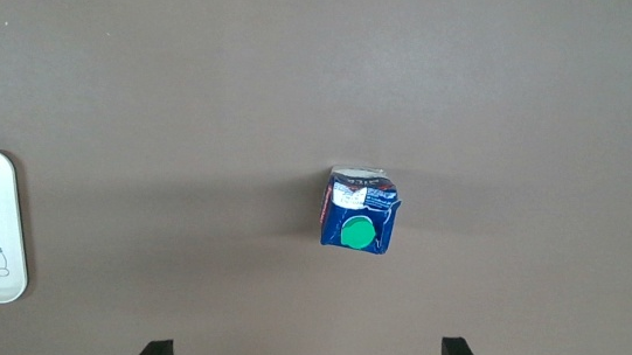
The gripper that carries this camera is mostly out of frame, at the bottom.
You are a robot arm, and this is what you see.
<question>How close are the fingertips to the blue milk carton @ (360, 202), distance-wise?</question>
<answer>29.6 centimeters.</answer>
